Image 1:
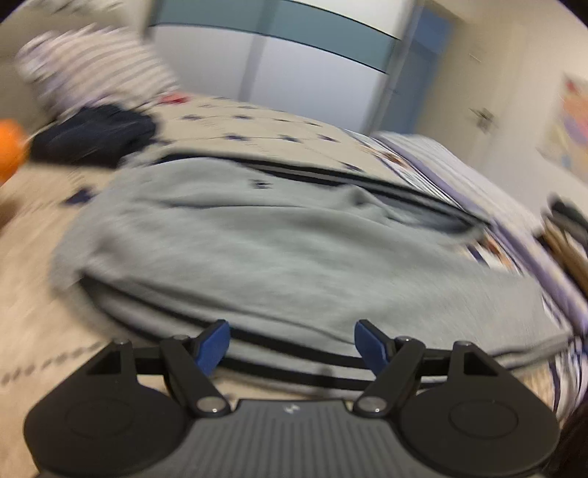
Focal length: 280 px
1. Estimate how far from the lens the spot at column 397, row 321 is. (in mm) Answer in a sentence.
The spot at column 397, row 321 has a depth from the camera of 236mm.
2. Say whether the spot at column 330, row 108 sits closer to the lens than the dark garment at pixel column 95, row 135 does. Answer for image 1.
no
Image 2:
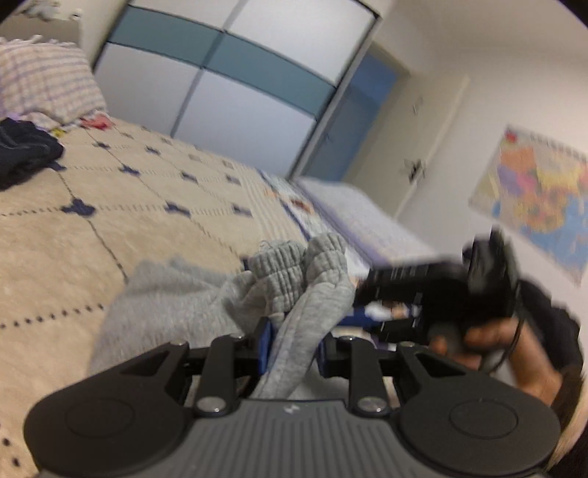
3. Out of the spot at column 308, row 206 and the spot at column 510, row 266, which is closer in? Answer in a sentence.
Of the two, the spot at column 308, row 206 and the spot at column 510, row 266, the one nearest the camera is the spot at column 510, row 266.
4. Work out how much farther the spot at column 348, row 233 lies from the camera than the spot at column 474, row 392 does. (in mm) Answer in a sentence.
Behind the spot at column 474, row 392, at a greater camera distance, sits the spot at column 348, row 233, by 902mm.
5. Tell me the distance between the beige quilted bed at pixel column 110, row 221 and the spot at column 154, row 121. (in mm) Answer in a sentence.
The straight-line distance between the beige quilted bed at pixel column 110, row 221 and the spot at column 154, row 121 is 1530mm.
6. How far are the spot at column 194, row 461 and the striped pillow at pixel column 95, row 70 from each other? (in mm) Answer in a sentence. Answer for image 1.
The vector from the spot at column 194, row 461 to the striped pillow at pixel column 95, row 70 has a length of 852mm.
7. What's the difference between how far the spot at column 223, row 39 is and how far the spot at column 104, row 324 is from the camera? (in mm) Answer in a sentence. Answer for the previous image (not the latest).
The spot at column 223, row 39 is farther from the camera than the spot at column 104, row 324 by 1130mm.
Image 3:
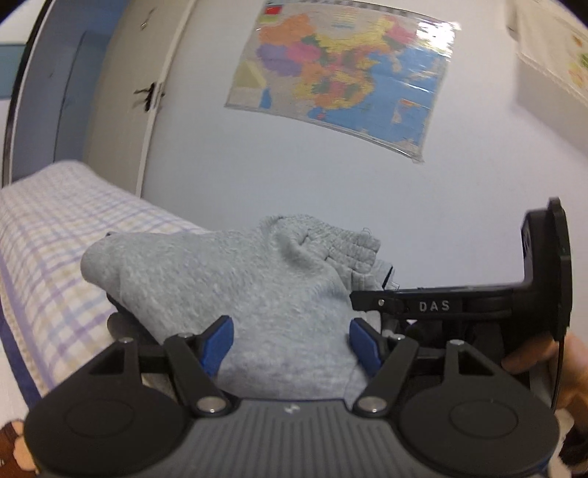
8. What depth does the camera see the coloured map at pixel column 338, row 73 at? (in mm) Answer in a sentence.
The distance from the camera to the coloured map at pixel column 338, row 73 is 1003mm.
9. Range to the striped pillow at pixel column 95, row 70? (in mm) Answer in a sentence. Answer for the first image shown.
The estimated depth of the striped pillow at pixel column 95, row 70 from the camera is 457mm.
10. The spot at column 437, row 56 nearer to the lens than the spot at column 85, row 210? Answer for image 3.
no
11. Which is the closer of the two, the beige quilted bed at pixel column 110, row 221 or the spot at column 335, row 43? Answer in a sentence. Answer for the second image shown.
The beige quilted bed at pixel column 110, row 221 and the spot at column 335, row 43 differ in depth, and the closer of them is the beige quilted bed at pixel column 110, row 221.
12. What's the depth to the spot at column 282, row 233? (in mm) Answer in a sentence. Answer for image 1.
The depth of the spot at column 282, row 233 is 270mm.
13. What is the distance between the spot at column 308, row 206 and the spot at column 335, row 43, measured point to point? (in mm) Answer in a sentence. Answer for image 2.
The distance from the spot at column 308, row 206 to the spot at column 335, row 43 is 1363mm.
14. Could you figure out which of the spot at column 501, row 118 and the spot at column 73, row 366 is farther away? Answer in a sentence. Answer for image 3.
Of the spot at column 501, row 118 and the spot at column 73, row 366, the one farther from the camera is the spot at column 501, row 118.
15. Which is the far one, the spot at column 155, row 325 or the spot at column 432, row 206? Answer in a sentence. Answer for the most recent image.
Ranking the spot at column 155, row 325 and the spot at column 432, row 206 by depth, the farther comes out as the spot at column 432, row 206.
